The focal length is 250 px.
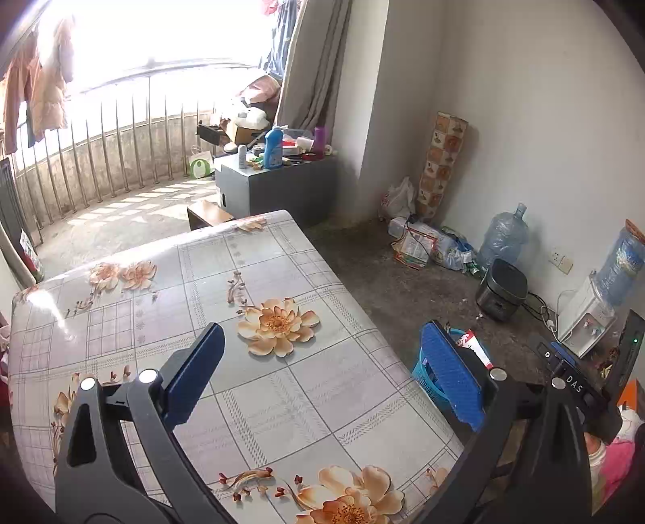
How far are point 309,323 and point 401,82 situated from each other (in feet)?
4.676

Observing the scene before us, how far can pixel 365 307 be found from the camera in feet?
3.391

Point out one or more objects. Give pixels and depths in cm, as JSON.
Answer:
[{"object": "flowered worktop", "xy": [282, 403], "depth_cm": 24.7}]

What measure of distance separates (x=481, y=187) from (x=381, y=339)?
1.485 metres

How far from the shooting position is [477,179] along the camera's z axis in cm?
134.4

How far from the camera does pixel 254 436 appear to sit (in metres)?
0.208

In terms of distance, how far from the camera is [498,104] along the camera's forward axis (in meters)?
1.022

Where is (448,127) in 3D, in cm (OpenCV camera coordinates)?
(72.3, -74.2, 116.4)

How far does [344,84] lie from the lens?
120.5 centimetres

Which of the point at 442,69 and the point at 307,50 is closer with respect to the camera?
the point at 307,50

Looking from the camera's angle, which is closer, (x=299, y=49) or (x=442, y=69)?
(x=299, y=49)

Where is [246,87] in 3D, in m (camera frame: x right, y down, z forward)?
(-0.544, -1.168, 1.375)

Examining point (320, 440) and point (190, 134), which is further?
point (190, 134)

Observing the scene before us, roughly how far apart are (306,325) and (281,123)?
1.322m

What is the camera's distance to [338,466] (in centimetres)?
18.9

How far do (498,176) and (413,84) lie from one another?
779 millimetres

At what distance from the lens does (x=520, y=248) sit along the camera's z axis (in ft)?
3.579

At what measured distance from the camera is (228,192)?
1149mm
